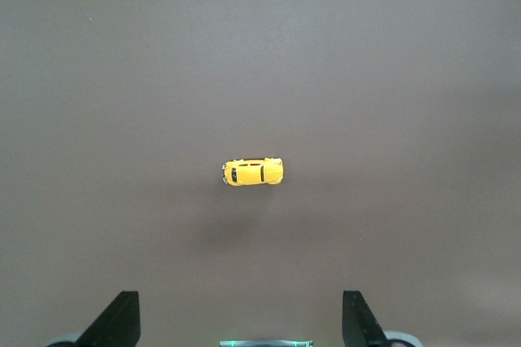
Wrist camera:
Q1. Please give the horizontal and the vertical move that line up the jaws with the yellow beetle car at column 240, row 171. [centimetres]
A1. Left 3 centimeters, up 1 centimeter

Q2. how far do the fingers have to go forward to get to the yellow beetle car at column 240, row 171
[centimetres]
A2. 44 centimeters

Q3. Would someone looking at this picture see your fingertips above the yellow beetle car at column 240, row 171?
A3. No

